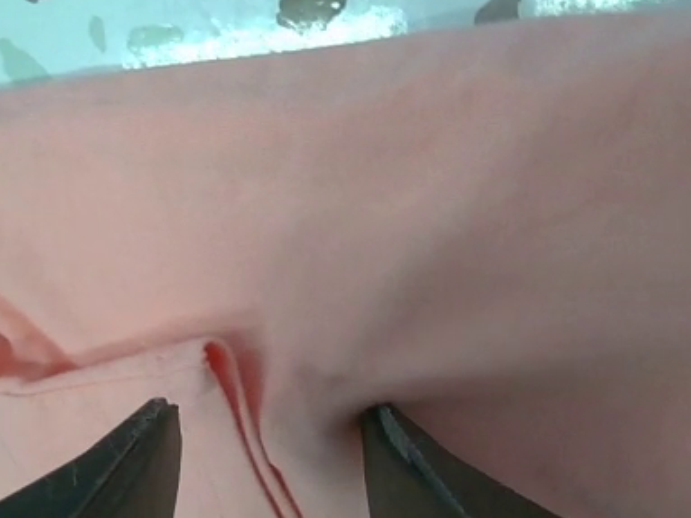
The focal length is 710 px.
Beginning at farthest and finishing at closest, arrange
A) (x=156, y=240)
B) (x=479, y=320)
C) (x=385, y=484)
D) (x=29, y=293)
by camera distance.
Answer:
(x=29, y=293), (x=156, y=240), (x=479, y=320), (x=385, y=484)

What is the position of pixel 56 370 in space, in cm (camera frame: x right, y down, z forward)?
(-8.5, 3.3, 19.9)

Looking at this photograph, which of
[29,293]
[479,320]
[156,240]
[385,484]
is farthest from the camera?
[29,293]

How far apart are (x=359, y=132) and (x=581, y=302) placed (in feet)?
0.171

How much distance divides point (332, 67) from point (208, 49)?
1.65 inches

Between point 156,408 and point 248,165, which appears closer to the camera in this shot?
point 156,408

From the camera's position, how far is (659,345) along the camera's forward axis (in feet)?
0.434

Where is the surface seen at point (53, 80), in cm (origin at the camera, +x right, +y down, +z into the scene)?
(-7.9, -4.8, 19.0)

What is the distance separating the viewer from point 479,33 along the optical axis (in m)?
0.133

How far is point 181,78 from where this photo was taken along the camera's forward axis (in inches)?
6.49

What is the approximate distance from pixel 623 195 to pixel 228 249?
8.3cm

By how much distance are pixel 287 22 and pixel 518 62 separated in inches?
2.23

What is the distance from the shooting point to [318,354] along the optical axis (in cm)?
15.8

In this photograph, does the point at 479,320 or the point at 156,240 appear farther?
the point at 156,240

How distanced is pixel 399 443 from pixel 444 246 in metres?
0.041

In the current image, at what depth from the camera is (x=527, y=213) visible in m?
0.132

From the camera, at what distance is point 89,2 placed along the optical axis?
182 mm

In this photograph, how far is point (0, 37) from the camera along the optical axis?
196 millimetres

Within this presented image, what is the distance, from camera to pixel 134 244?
0.578ft

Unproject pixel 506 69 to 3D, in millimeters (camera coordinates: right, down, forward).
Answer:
(27, -32, 129)

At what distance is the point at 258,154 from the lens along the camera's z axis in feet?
0.501
